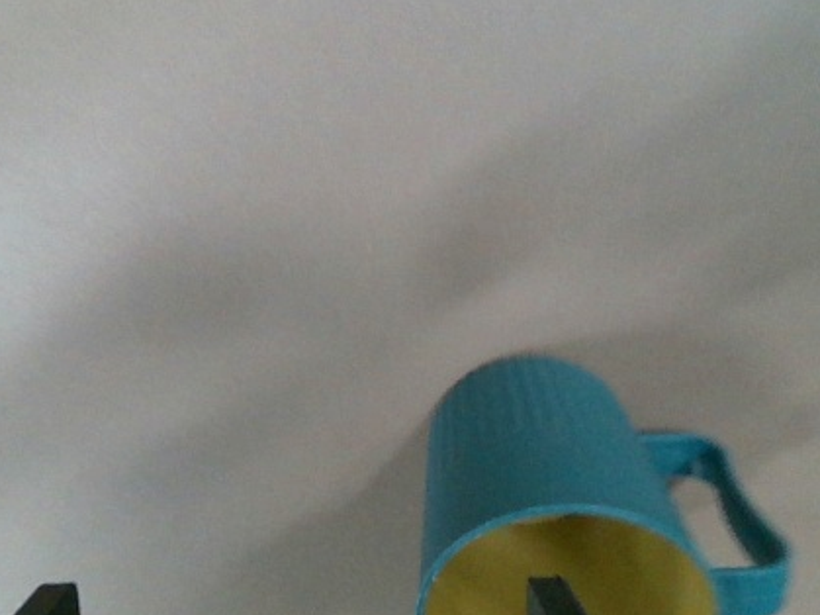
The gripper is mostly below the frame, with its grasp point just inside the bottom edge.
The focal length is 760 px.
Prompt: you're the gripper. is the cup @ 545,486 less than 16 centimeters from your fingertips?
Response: Yep.

